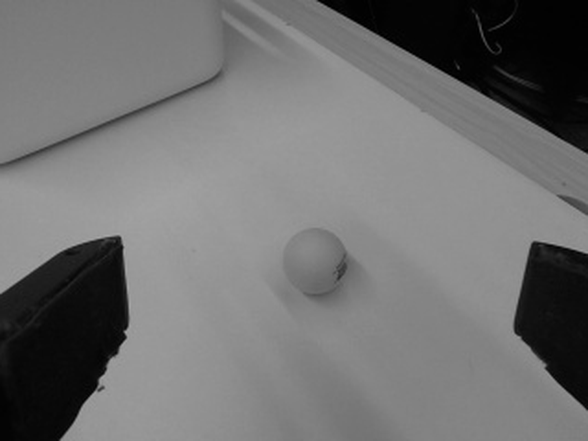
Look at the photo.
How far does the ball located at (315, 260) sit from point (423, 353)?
Around 8.0 centimeters.
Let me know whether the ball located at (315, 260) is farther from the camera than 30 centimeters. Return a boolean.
False
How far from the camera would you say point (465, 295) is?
That's 24.8 centimeters.
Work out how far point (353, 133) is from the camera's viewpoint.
Somewhere near 34.2 centimeters.
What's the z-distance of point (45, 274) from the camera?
The camera is 6.2 centimeters from point (45, 274).
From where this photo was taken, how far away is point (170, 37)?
Somewhere near 32.1 centimeters.
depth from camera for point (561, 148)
36.1 centimeters.
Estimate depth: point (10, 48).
Looks like 25.4 centimeters.
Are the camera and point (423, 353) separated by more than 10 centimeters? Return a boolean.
True
